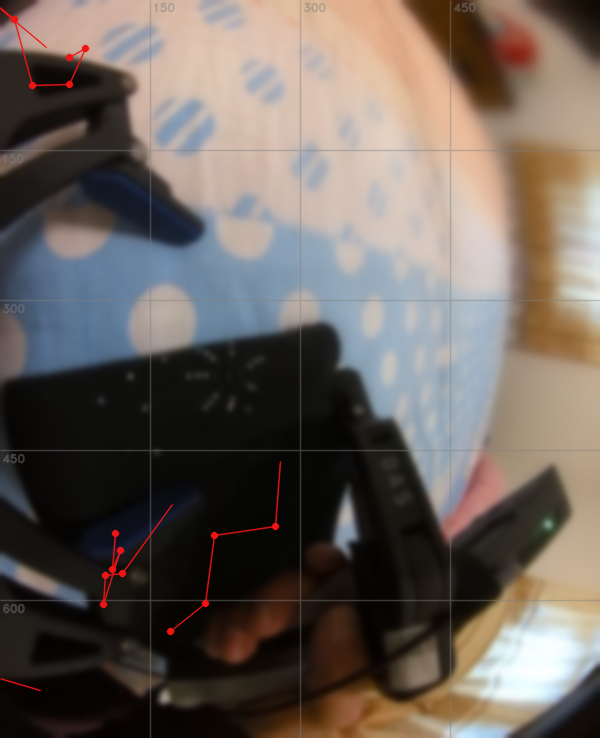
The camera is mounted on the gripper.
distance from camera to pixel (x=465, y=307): 410 millimeters
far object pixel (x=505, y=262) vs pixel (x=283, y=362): Pixel (x=505, y=262)
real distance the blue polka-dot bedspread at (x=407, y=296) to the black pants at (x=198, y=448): 217 millimeters
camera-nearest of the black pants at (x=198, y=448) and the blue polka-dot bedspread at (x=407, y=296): The black pants
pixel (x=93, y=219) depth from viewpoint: 74 millimeters
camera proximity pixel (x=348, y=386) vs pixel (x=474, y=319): Pixel (x=348, y=386)
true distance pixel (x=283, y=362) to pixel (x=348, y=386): 46 millimeters
